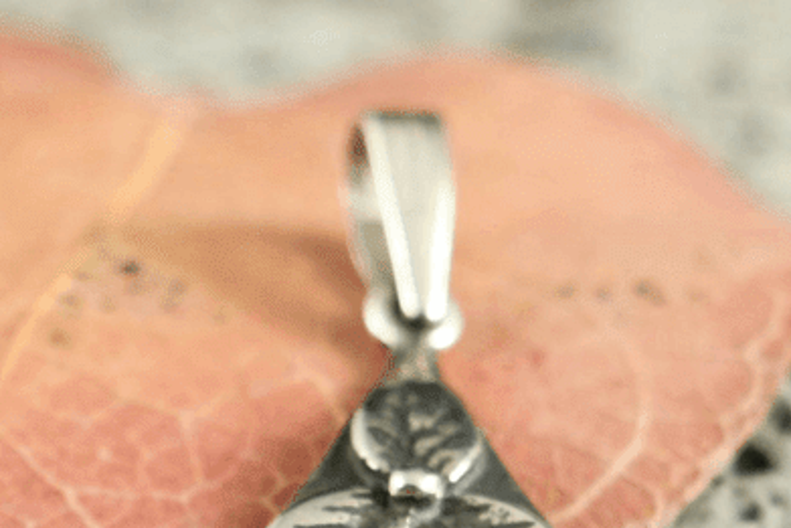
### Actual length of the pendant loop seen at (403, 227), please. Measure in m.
approx. 0.013 m

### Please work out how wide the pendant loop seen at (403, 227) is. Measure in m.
approx. 0.006 m

